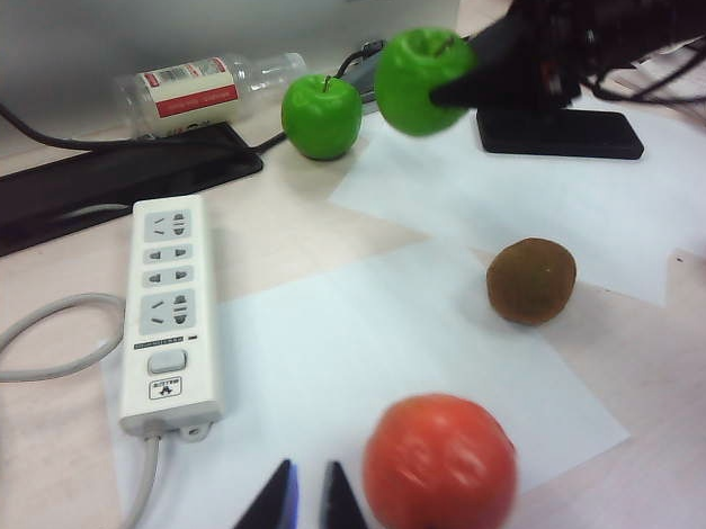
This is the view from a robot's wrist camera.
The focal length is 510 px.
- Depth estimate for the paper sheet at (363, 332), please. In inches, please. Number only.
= 14.8
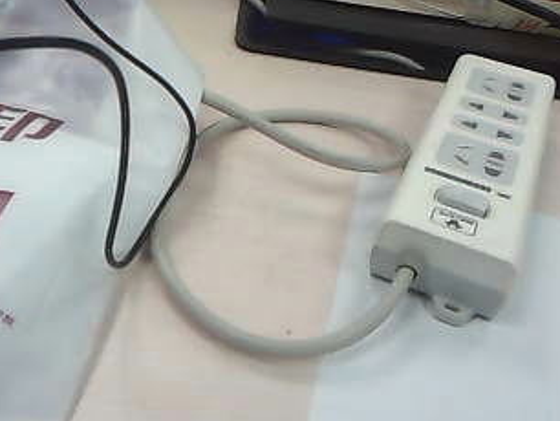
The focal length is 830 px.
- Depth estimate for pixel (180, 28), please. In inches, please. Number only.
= 21.5
